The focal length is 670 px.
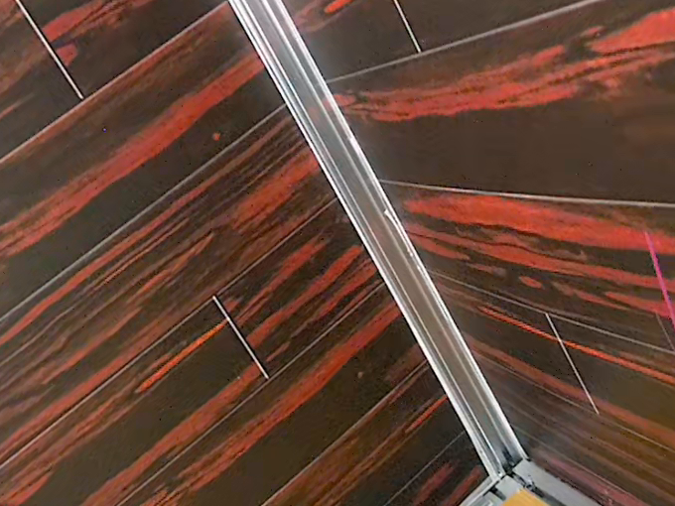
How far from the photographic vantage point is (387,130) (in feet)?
2.075

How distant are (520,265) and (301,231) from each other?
0.885 feet

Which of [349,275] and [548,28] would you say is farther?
[349,275]

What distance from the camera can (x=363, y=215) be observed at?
749mm

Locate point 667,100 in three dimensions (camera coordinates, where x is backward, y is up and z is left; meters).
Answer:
(-0.355, 0.069, -0.161)

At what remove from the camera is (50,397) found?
0.658 meters

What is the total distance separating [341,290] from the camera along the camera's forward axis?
30.99 inches

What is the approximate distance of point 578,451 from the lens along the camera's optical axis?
69.9 cm

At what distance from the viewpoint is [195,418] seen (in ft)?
2.376

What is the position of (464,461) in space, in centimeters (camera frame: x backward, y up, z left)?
(-87.6, -25.8, -16.2)

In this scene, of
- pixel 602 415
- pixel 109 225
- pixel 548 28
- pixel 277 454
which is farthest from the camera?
pixel 277 454

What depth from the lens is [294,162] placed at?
2.459 feet

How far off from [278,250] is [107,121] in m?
0.222

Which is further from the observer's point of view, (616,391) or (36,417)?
(36,417)

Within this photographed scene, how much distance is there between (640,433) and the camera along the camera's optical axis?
567mm

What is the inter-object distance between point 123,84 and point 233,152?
12.9cm

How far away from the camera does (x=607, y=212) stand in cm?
43.9

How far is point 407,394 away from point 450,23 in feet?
1.587

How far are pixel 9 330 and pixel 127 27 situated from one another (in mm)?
307

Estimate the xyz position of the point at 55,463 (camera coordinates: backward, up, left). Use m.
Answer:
(-0.664, -0.209, 0.299)

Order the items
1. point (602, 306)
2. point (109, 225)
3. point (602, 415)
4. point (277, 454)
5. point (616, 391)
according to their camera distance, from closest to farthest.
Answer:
point (602, 306)
point (616, 391)
point (602, 415)
point (109, 225)
point (277, 454)

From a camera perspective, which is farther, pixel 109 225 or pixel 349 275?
pixel 349 275

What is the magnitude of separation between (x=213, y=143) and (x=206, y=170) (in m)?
0.027
